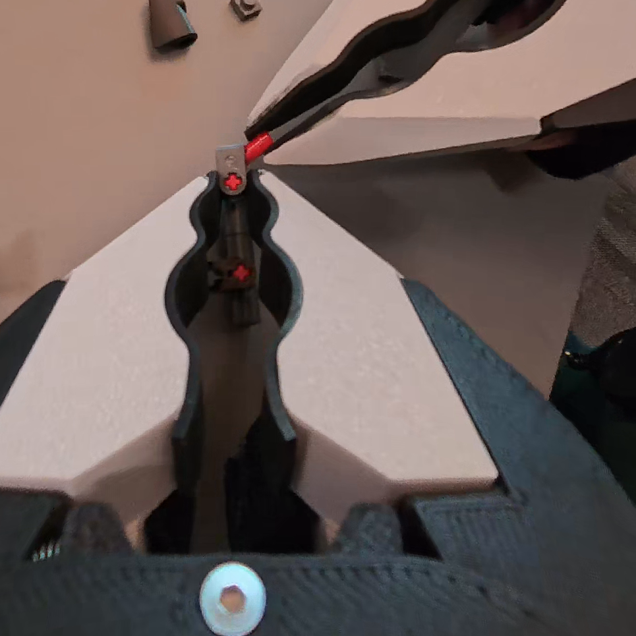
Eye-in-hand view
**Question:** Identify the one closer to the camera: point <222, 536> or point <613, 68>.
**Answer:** Point <613, 68>

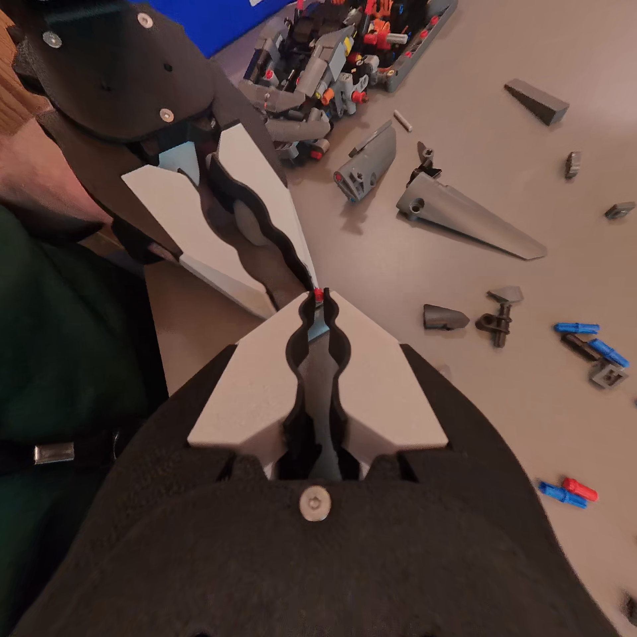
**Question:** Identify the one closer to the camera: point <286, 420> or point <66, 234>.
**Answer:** Point <286, 420>

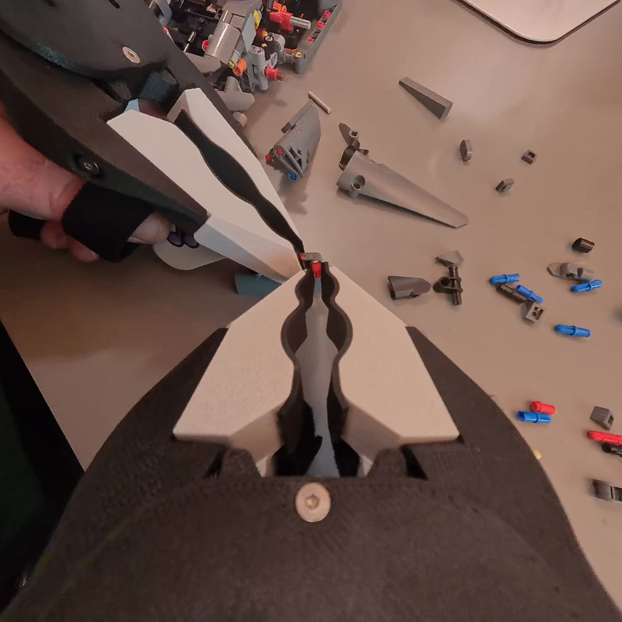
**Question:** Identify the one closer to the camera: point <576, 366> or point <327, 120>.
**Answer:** Point <576, 366>

